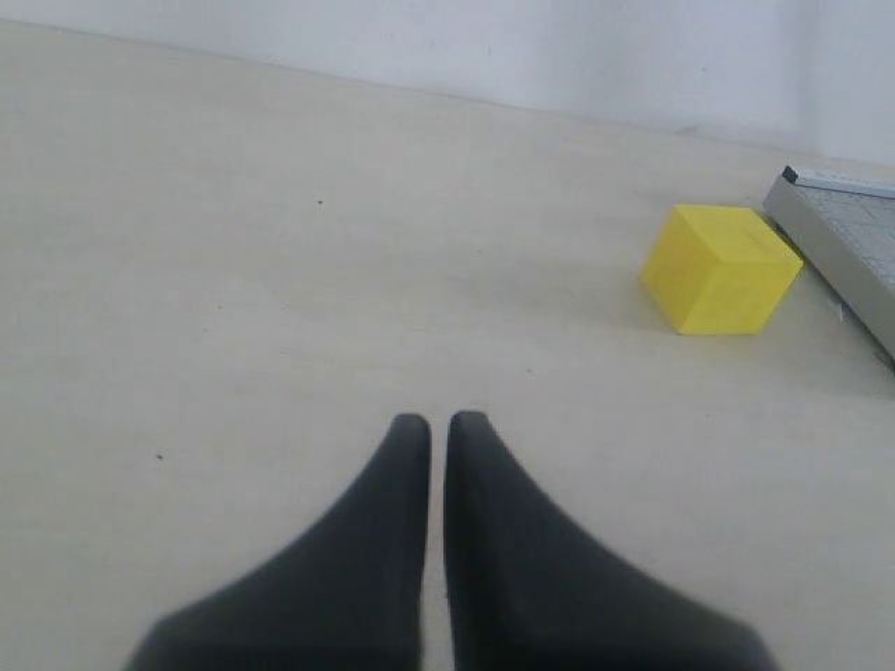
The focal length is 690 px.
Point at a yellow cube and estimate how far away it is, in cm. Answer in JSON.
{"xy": [719, 271], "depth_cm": 41.2}
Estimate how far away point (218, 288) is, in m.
0.386
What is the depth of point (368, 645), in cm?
5.1
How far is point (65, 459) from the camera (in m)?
0.285
